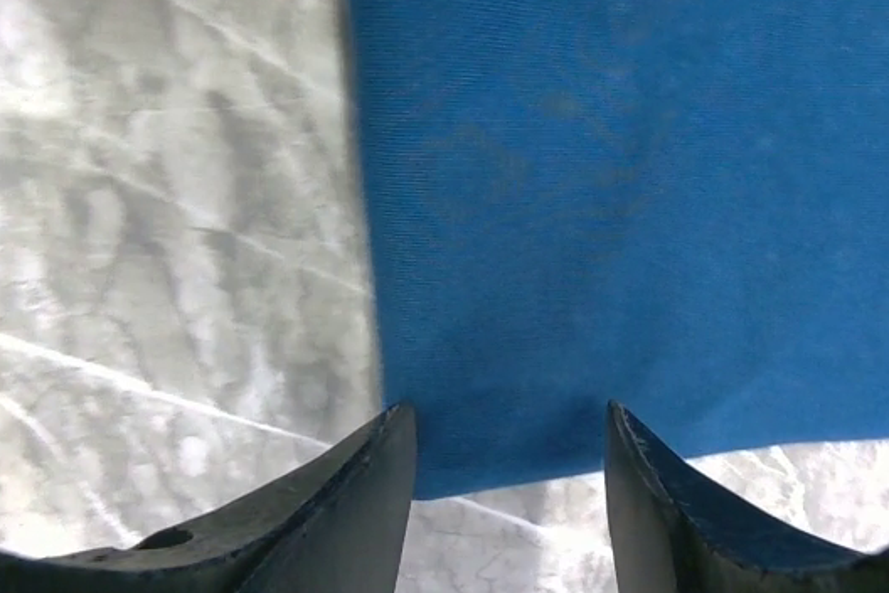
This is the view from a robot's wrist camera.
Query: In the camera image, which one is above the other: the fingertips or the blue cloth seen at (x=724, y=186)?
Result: The blue cloth seen at (x=724, y=186)
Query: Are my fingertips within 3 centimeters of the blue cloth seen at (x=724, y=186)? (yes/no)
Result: No
